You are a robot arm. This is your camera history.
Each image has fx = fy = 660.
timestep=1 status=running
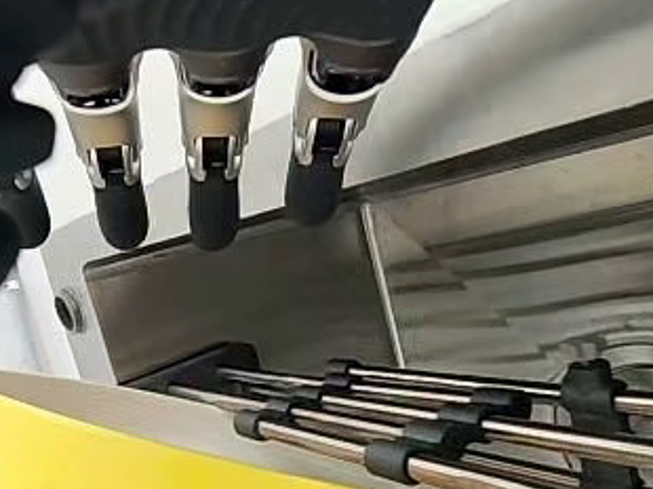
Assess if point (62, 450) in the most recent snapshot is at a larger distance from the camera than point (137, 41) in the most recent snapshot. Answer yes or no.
Yes
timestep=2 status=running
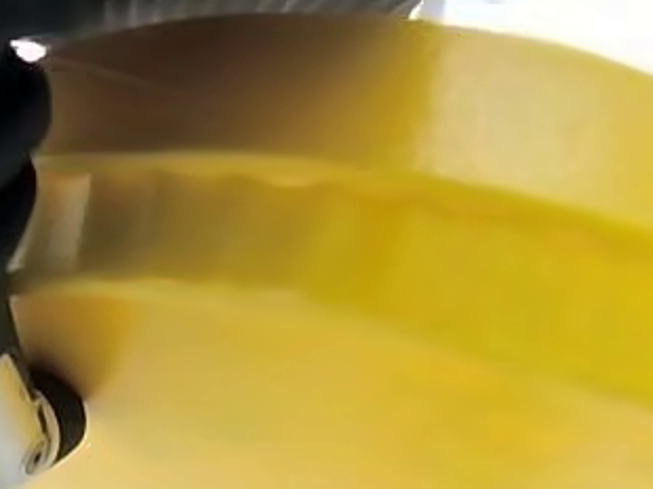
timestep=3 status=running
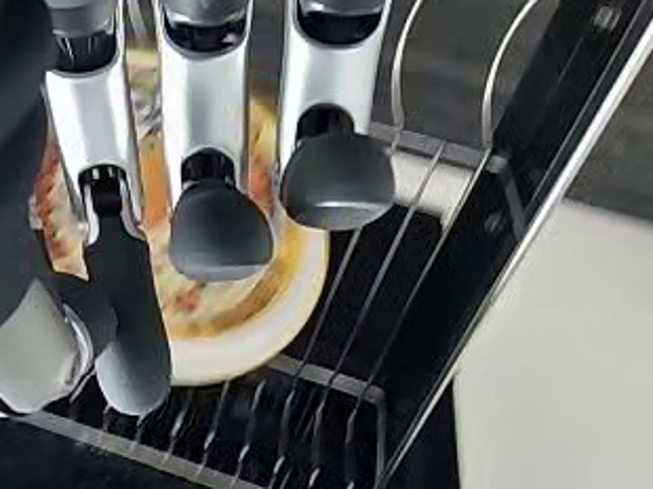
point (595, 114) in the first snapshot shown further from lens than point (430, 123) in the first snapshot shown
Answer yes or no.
No
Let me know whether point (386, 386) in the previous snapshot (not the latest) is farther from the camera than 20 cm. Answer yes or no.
No
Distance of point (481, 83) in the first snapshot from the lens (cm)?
Approximately 16.5 cm
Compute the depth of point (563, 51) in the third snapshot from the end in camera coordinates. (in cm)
Approximately 14.9 cm
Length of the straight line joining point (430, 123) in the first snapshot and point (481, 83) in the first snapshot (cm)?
Approximately 1.6 cm
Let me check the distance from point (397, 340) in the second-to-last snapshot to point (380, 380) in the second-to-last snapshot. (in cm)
Approximately 3.7 cm
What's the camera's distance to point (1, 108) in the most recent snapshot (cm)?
Approximately 5.6 cm
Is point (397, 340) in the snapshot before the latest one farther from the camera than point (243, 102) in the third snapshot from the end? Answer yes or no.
No
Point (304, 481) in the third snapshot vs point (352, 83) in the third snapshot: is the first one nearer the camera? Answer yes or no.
No
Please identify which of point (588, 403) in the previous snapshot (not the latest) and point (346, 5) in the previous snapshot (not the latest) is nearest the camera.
Point (588, 403) in the previous snapshot (not the latest)
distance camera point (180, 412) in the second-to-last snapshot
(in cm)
Approximately 12.4 cm
